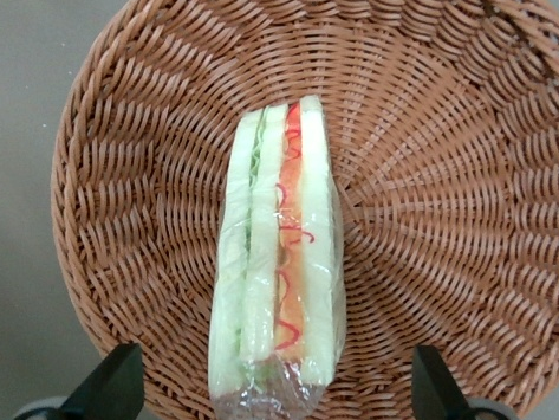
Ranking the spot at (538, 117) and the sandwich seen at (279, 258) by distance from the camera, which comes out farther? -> the spot at (538, 117)
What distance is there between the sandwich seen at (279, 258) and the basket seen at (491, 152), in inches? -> around 5.6 inches
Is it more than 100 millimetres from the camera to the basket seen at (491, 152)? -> yep
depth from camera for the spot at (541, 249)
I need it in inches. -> around 9.4 inches
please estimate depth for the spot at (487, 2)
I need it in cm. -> around 20.5 centimetres
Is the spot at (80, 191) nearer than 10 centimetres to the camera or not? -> nope
